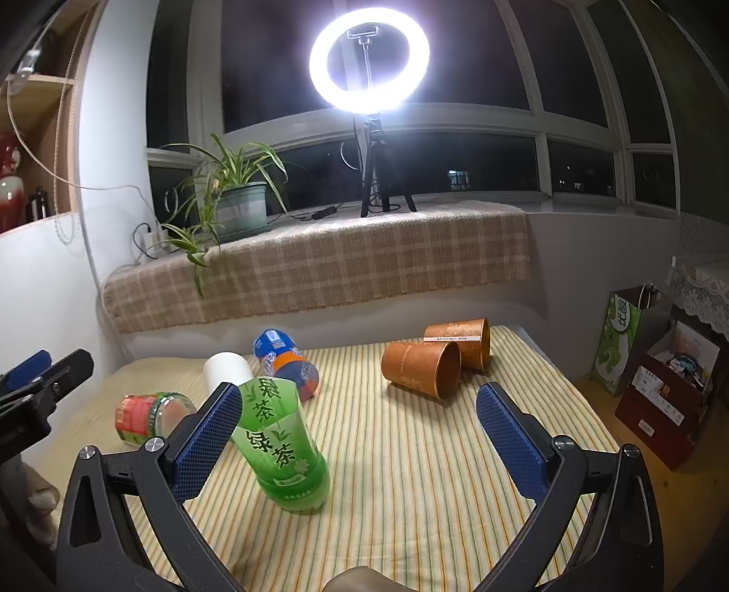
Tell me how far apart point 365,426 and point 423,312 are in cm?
25.0

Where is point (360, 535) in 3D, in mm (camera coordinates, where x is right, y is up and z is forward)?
(1, -189, 170)

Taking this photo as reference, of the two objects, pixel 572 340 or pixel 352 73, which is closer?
pixel 352 73

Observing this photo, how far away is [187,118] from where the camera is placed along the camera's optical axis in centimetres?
87.7

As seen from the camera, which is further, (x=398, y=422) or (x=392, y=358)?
(x=392, y=358)

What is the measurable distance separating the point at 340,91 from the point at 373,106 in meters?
0.08

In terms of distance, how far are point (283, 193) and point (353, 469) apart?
3.776 ft

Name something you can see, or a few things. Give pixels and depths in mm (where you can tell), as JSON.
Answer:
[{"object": "red box", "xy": [665, 405]}, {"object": "green cut-bottle cup", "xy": [285, 449], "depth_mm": 170}, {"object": "green bag", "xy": [622, 335]}]

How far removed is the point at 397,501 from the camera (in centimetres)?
19.8

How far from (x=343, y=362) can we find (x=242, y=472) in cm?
22.6

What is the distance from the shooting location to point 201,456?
0.226 feet

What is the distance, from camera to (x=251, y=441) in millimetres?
159

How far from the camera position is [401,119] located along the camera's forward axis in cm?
99.3

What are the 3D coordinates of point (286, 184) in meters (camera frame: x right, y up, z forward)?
(-0.318, 0.518, 1.123)

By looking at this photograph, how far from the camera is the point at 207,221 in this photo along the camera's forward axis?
0.40m

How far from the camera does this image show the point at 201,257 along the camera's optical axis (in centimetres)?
39.3

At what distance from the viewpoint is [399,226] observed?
0.43m

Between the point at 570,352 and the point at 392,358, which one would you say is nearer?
the point at 392,358
